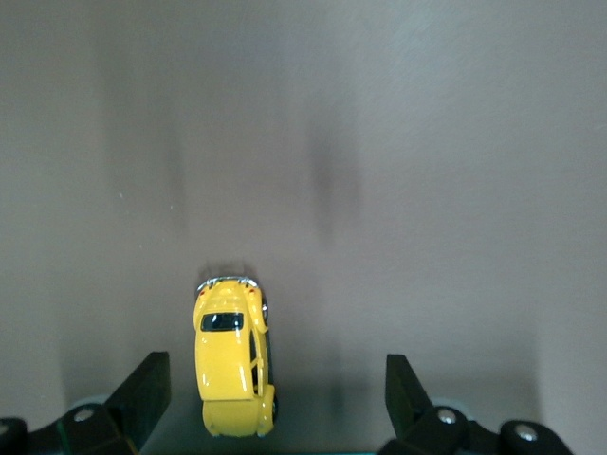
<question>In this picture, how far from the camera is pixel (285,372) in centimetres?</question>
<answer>25.5 cm</answer>
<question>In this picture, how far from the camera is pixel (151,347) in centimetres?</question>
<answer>26.0 cm</answer>
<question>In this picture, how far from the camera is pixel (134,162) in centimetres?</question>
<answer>24.7 cm</answer>
